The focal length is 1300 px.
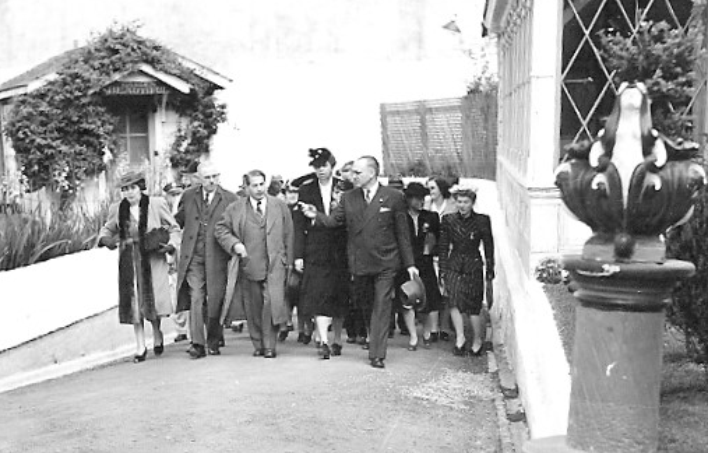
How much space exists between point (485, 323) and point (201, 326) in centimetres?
290

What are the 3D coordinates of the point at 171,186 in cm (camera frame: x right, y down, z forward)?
(-205, -45, 1448)

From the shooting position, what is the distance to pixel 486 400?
10331 mm

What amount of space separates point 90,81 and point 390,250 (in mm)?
13471

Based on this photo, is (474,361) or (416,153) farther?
(416,153)

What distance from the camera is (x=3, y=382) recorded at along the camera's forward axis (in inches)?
474

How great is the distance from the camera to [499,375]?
37.7 ft

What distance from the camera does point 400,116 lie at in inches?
1047

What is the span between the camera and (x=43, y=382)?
1176 centimetres

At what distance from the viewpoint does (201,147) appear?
24464mm

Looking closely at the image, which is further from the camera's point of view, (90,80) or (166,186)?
(90,80)

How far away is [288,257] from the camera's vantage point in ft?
39.4

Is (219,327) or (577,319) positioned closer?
(577,319)

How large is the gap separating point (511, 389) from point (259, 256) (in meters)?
2.64

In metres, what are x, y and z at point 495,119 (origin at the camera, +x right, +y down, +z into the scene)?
(2.44, -1.85, 22.61)

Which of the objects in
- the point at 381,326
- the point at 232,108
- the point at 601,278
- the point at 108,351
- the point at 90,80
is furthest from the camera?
the point at 232,108

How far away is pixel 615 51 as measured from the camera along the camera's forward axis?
1071 cm

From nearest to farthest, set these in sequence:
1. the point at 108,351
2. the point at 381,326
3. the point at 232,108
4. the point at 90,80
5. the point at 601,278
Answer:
1. the point at 601,278
2. the point at 381,326
3. the point at 108,351
4. the point at 90,80
5. the point at 232,108

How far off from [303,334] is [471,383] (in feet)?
8.09

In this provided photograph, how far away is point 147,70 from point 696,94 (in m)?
13.6

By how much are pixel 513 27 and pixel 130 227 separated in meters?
6.23

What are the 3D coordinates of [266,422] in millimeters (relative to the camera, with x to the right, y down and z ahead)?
(-594, 1324, 8729)

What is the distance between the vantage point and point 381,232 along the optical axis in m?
11.2
